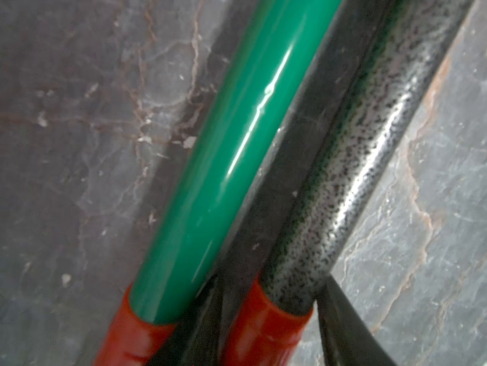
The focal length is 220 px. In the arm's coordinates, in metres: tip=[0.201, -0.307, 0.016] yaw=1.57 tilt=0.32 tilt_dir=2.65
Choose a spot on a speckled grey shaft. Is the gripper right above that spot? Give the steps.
Speckled grey shaft: pixel (415, 34)
Spot straight below the gripper: (267, 290)
Gap right in the image ≈ 0.042 m
Gap up in the image ≈ 0.091 m
Image right, in the arm's axes = (cos(yaw), sin(yaw)) = (cos(1.57), sin(1.57)) = (0.001, 1.000)
Image up, in the arm's axes = (-sin(yaw), cos(yaw)) = (-1.000, 0.001)
Move = gap right × image right + gap up × image up = 0.042 × (0.001, 1.000) + 0.091 × (-1.000, 0.001) = (-0.091, 0.042) m
New position = tip + move = (0.201, -0.307) + (-0.091, 0.042) = (0.110, -0.265) m
Distance to move = √((-0.091)² + 0.042²) = 0.100 m
Lined up (within 0.02 m)? 0.100 ≥ 0.02, so no
